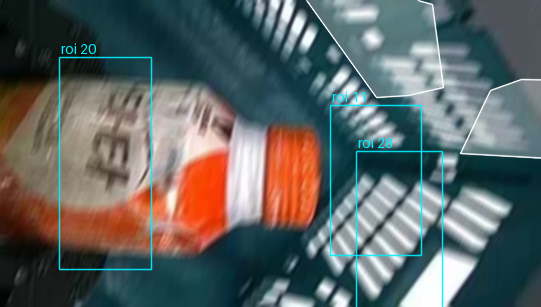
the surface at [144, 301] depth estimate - 33.6 centimeters
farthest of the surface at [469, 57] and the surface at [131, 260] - the surface at [131, 260]
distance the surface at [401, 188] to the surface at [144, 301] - 25.9 centimeters
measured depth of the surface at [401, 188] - 32.5 centimeters
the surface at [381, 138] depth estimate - 34.7 centimeters
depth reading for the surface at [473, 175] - 28.1 centimeters
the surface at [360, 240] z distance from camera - 31.3 centimeters
